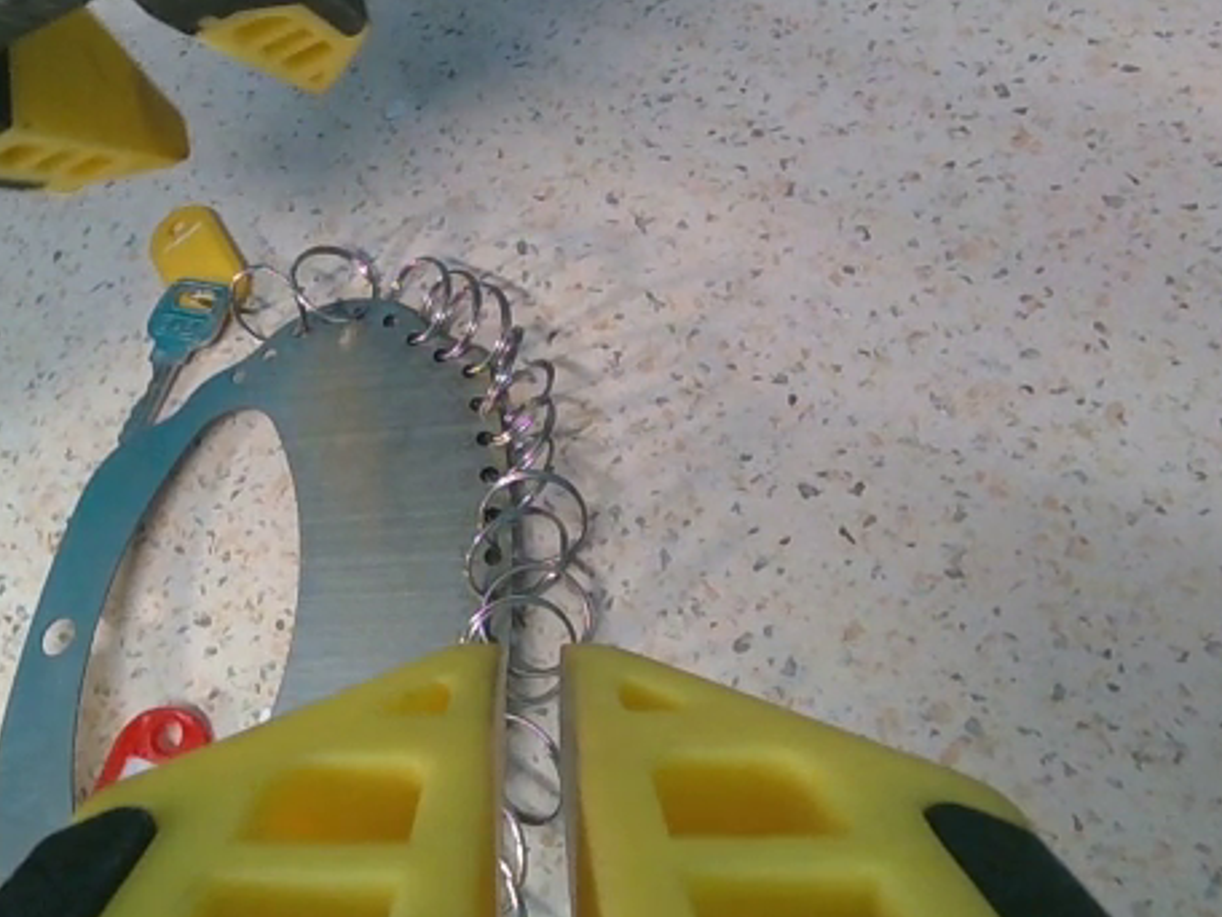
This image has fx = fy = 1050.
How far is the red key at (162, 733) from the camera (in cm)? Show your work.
Physical size ≈ 2.2 cm
Opposite edges: (107, 757), (203, 716)
Size in pixels = √((203 − 107)² + (757 − 716)²) = 104 px
Depth = focal length × physical size / size in pixels = 1050 × 2.2 / 104 = 22.2 cm
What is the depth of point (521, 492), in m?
0.237
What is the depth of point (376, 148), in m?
0.310
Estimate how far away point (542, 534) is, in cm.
23.0
